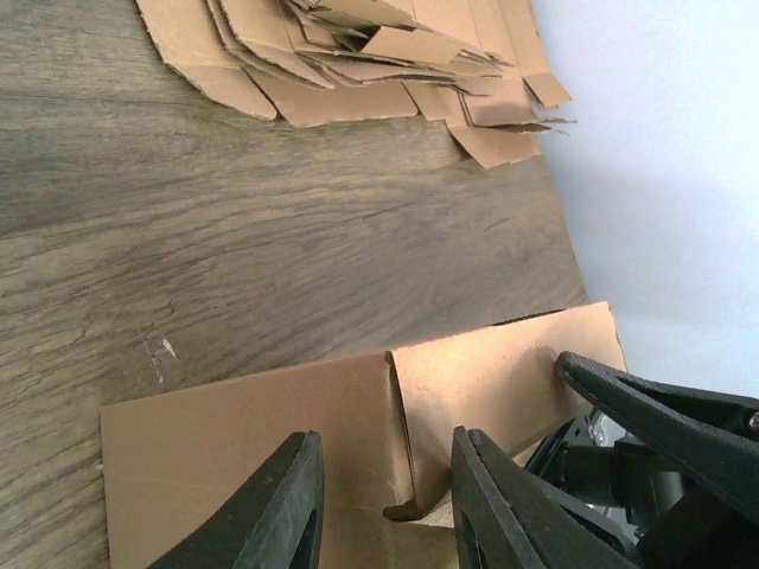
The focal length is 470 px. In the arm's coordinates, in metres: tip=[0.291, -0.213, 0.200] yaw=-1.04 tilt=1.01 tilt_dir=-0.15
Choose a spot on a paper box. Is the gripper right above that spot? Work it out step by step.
Paper box: at (180, 449)
Going straight down, the gripper lands at: (387, 457)
Offset right in the image ≈ -0.002 m
Offset up in the image ≈ -0.001 m
Image right, in the arm's axes = (cos(yaw), sin(yaw)) = (cos(-1.04), sin(-1.04)) = (0.506, -0.862)
Image up, in the arm's axes = (-sin(yaw), cos(yaw)) = (0.862, 0.506)
Move = offset right · image right + offset up · image up = -0.002 · (0.506, -0.862) + (-0.001) · (0.862, 0.506) = (-0.002, 0.001) m
Target = tip + move = (0.291, -0.213) + (-0.002, 0.001) = (0.289, -0.212) m
Length of the move = √((-0.002)² + 0.001²) = 0.002 m
Lined up (within 0.02 m)? 0.002 < 0.02, so yes
